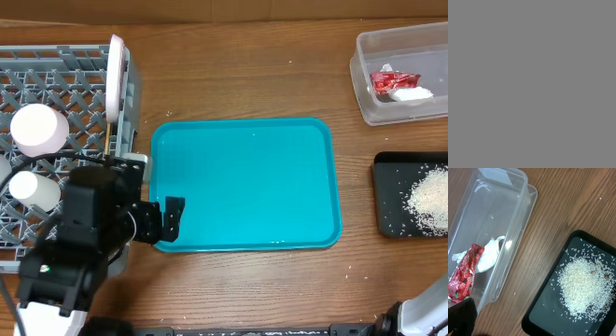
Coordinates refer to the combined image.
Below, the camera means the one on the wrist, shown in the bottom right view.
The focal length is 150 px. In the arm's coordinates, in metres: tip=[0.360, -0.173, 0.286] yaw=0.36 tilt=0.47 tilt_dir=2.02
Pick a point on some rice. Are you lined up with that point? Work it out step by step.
Rice: at (584, 286)
Where the gripper would land: (553, 269)
Error right in the image ≈ 0.076 m
Error up in the image ≈ -0.042 m
Image right, in the arm's axes = (cos(yaw), sin(yaw)) = (cos(0.36), sin(0.36)) = (0.936, 0.352)
Image up, in the arm's axes = (-sin(yaw), cos(yaw)) = (-0.352, 0.936)
Move = error right × image right + error up × image up = 0.076 × (0.936, 0.352) + (-0.042) × (-0.352, 0.936) = (0.086, -0.013) m
Target = tip + move = (0.360, -0.173) + (0.086, -0.013) = (0.446, -0.186) m
Distance to move = √(0.086² + (-0.013)²) = 0.087 m
Lined up (within 0.02 m)? 0.087 ≥ 0.02, so no
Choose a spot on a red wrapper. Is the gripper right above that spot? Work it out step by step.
Red wrapper: at (463, 276)
Where the gripper would land: (553, 269)
Error right in the image ≈ -0.200 m
Error up in the image ≈ -0.014 m
Image right, in the arm's axes = (cos(yaw), sin(yaw)) = (cos(0.36), sin(0.36)) = (0.936, 0.352)
Image up, in the arm's axes = (-sin(yaw), cos(yaw)) = (-0.352, 0.936)
Move = error right × image right + error up × image up = -0.200 × (0.936, 0.352) + (-0.014) × (-0.352, 0.936) = (-0.182, -0.084) m
Target = tip + move = (0.360, -0.173) + (-0.182, -0.084) = (0.178, -0.257) m
Distance to move = √((-0.182)² + (-0.084)²) = 0.200 m
Lined up (within 0.02 m)? 0.200 ≥ 0.02, so no
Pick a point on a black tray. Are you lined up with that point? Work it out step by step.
Black tray: at (540, 312)
Where the gripper would land: (553, 269)
Error right in the image ≈ -0.033 m
Error up in the image ≈ -0.110 m
Image right, in the arm's axes = (cos(yaw), sin(yaw)) = (cos(0.36), sin(0.36)) = (0.936, 0.352)
Image up, in the arm's axes = (-sin(yaw), cos(yaw)) = (-0.352, 0.936)
Move = error right × image right + error up × image up = -0.033 × (0.936, 0.352) + (-0.110) × (-0.352, 0.936) = (0.008, -0.115) m
Target = tip + move = (0.360, -0.173) + (0.008, -0.115) = (0.368, -0.288) m
Distance to move = √(0.008² + (-0.115)²) = 0.115 m
Lined up (within 0.02 m)? 0.115 ≥ 0.02, so no
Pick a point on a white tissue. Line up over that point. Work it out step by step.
White tissue: at (488, 254)
Where the gripper would land: (553, 269)
Error right in the image ≈ -0.155 m
Error up in the image ≈ 0.036 m
Image right, in the arm's axes = (cos(yaw), sin(yaw)) = (cos(0.36), sin(0.36)) = (0.936, 0.352)
Image up, in the arm's axes = (-sin(yaw), cos(yaw)) = (-0.352, 0.936)
Move = error right × image right + error up × image up = -0.155 × (0.936, 0.352) + 0.036 × (-0.352, 0.936) = (-0.158, -0.021) m
Target = tip + move = (0.360, -0.173) + (-0.158, -0.021) = (0.202, -0.194) m
Distance to move = √((-0.158)² + (-0.021)²) = 0.159 m
Lined up before moving (within 0.02 m)? 0.159 ≥ 0.02, so no
